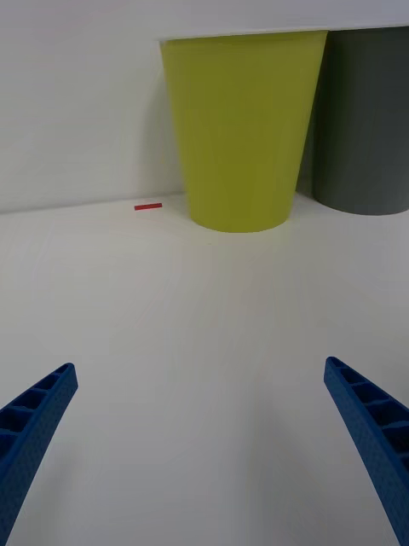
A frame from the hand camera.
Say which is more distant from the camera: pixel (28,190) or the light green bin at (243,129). Pixel (28,190)
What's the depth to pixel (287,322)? About 31.4 cm
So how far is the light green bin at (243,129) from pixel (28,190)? About 38.0 cm
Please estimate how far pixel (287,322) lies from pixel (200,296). About 9.4 cm
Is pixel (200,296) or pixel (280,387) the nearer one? Pixel (280,387)
